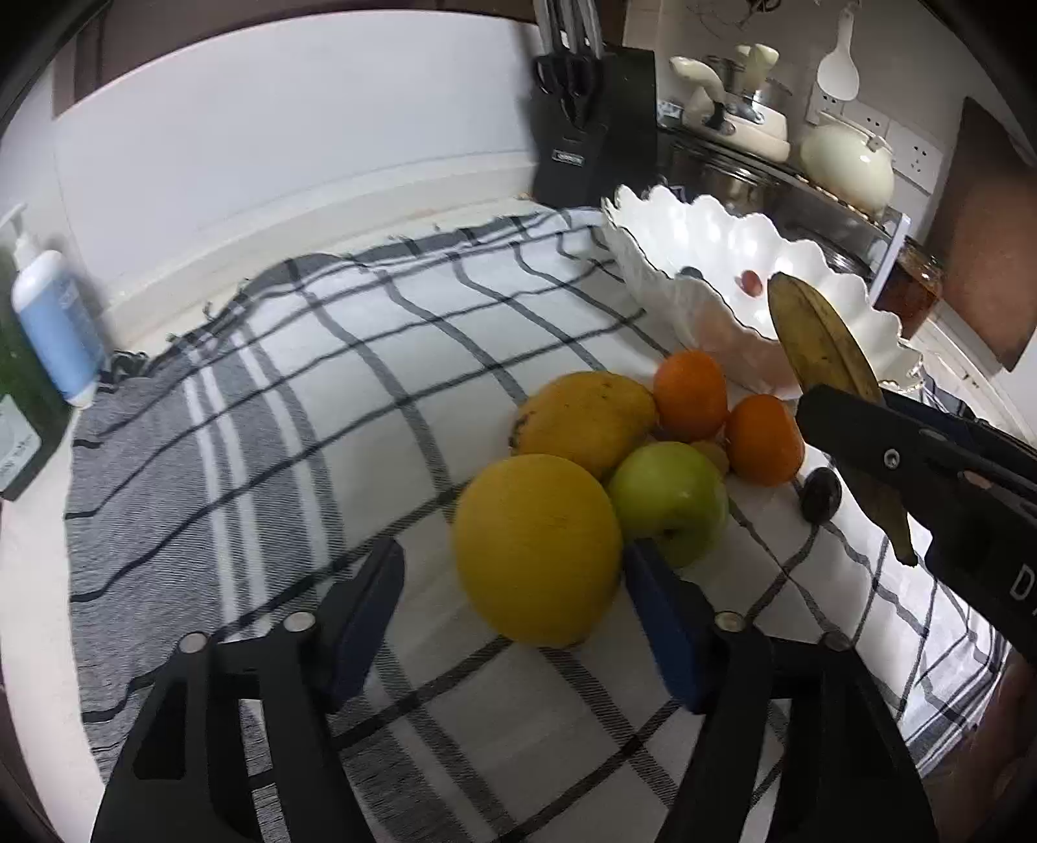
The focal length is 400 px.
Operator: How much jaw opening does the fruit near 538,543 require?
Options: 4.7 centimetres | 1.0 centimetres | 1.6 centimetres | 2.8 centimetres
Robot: 4.7 centimetres
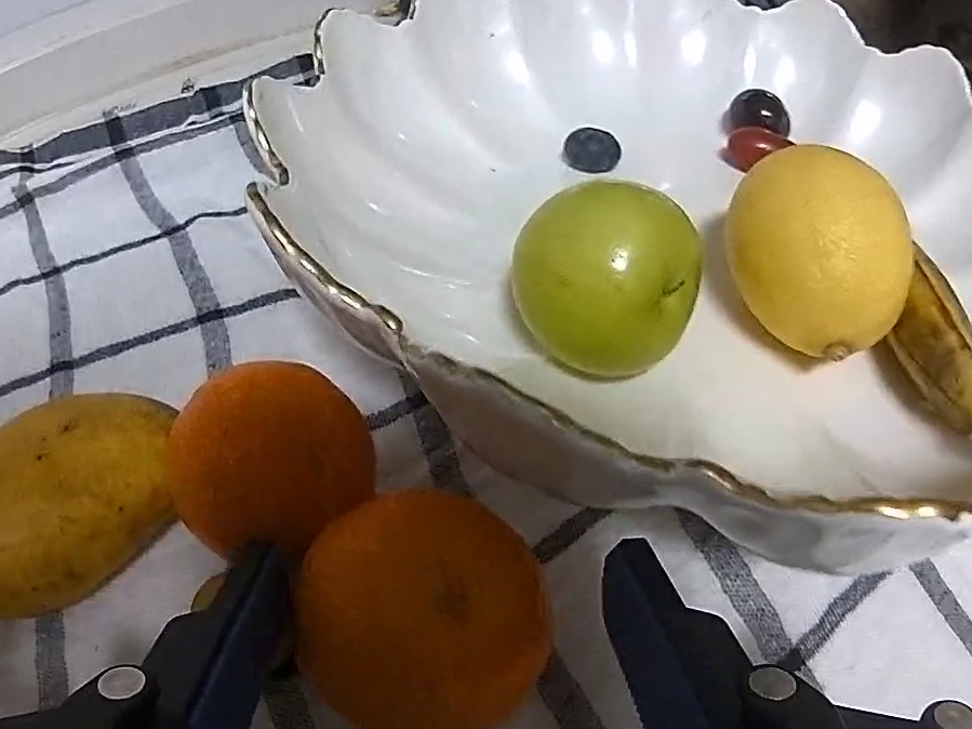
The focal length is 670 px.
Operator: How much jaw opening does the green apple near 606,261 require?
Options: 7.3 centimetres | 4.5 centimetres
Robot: 4.5 centimetres
